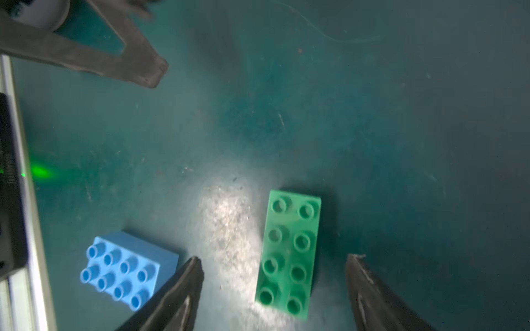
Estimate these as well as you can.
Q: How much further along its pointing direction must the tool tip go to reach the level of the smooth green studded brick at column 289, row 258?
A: 0.015 m
